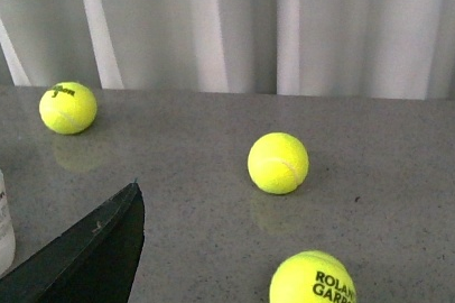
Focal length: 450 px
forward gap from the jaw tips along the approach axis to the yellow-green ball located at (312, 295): 13.0 cm
